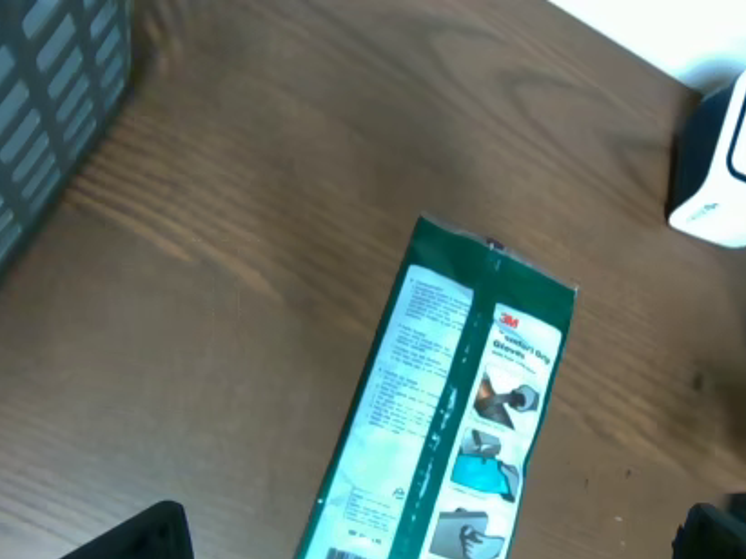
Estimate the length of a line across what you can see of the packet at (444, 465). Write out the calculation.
Physical size ≈ 12.9 cm
Opposite edges: (343, 432), (521, 491)
Size in pixels = √((521 − 343)² + (491 − 432)²) = 188 px
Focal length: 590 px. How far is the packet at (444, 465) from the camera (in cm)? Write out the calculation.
Depth = focal length × physical size ÷ size in pixels = 590 × 12.9 ÷ 188 = 40.5 cm
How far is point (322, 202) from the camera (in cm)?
41.9
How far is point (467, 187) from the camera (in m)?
0.460
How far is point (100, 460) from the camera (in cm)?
34.2
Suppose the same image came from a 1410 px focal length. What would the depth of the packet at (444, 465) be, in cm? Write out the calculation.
Depth = focal length × physical size ÷ size in pixels = 1410 × 12.9 ÷ 188 = 96.8 cm
